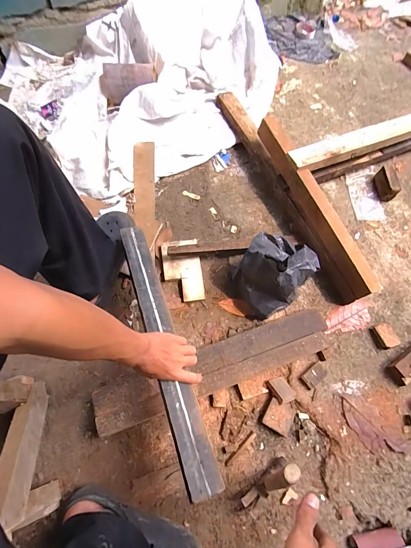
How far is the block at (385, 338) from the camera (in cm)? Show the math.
Edge pixels: (379, 324), (391, 348)
True size ≈ 6.7 cm
Size in pixels = sqrt((391 - 379)^2 + (348 - 324)^2) = 27 px
Focal length ≈ 290 px
Distance from the camera = focal length * true size / size in pixels = 290 * 6.7 / 27 = 72.0 cm
